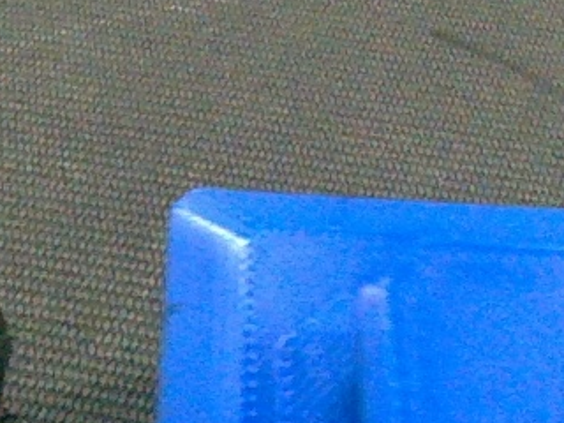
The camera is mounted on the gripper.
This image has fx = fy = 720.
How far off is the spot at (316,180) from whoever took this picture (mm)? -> 135
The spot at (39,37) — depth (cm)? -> 14.4
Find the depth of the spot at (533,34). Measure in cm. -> 16.0
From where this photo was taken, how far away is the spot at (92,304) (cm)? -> 11.7
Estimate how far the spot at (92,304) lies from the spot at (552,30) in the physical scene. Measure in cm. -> 11.4
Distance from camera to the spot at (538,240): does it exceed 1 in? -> yes
